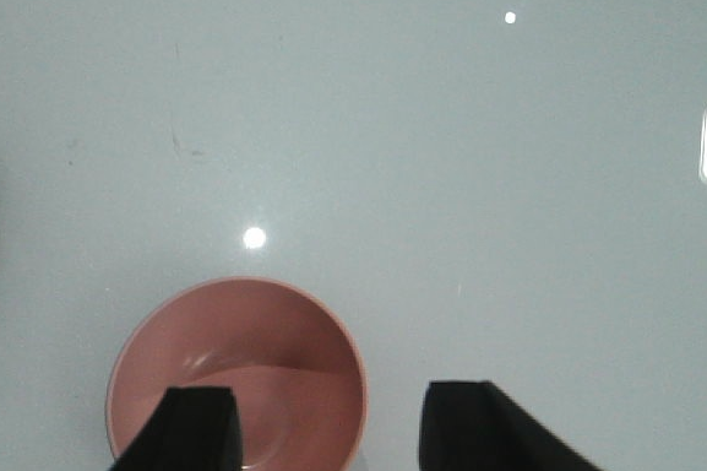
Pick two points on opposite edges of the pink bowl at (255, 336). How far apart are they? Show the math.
Actual span ≈ 13.1 cm
Opposite edges: (139, 327), (347, 464)
Apparent span = √((347 - 139)² + (464 - 327)²) = 249 px
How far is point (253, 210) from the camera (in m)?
0.435
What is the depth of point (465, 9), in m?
0.540
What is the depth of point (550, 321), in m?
0.403
